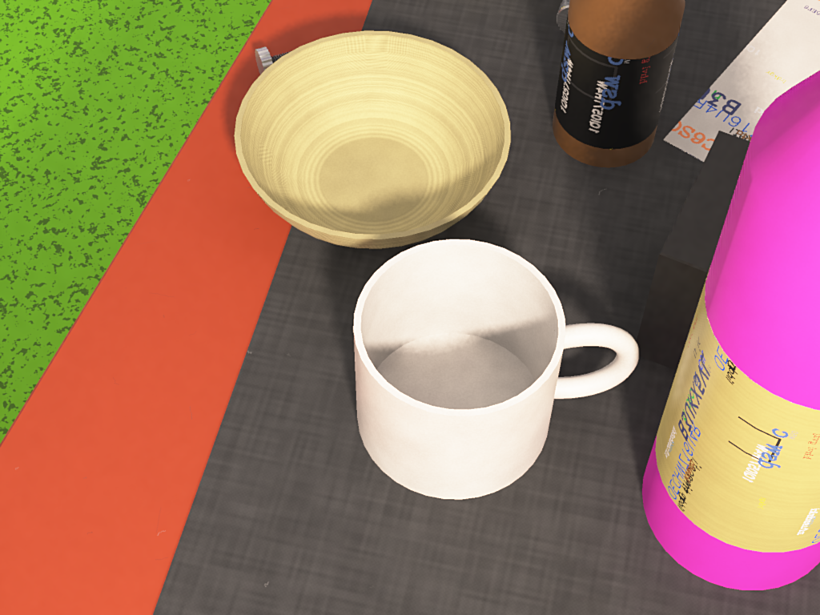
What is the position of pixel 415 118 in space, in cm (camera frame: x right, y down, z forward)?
(0.3, -10.2, 75.3)

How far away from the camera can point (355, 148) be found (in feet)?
2.454

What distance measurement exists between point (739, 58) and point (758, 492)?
33.5 cm

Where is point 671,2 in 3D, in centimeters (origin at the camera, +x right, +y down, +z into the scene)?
(12.5, -14.6, 67.0)

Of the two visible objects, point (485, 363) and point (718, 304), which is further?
point (485, 363)

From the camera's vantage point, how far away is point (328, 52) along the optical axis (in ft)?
2.436

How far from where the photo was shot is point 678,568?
0.618m

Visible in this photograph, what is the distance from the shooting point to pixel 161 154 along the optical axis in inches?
78.04

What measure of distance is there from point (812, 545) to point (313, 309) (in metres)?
0.262

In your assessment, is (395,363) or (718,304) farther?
(395,363)

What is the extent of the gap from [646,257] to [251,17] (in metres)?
1.528

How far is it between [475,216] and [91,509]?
24.5 cm

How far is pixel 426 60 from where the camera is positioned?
2.441 feet

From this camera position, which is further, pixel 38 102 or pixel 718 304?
pixel 38 102

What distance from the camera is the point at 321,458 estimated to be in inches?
25.48

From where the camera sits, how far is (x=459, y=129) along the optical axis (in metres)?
0.740

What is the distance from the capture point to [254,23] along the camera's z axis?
2131mm

